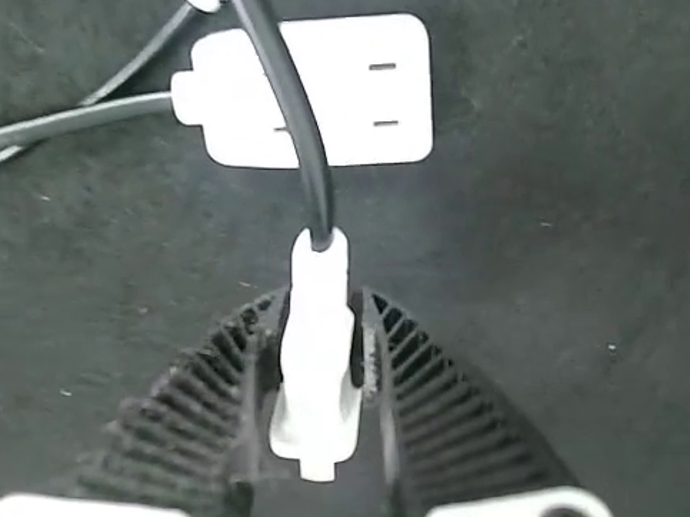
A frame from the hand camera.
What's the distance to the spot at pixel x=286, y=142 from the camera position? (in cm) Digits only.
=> 14.1
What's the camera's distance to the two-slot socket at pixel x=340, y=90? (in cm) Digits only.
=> 13.5
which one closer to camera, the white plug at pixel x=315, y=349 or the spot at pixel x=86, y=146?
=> white plug at pixel x=315, y=349
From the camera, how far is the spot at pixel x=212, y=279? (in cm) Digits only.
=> 17.4
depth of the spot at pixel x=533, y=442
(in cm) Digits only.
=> 9.2
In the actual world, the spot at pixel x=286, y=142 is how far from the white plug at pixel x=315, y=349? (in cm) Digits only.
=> 4.7
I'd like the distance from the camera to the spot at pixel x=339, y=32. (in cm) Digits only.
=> 13.1
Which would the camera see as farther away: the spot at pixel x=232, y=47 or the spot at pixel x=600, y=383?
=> spot at pixel x=600, y=383
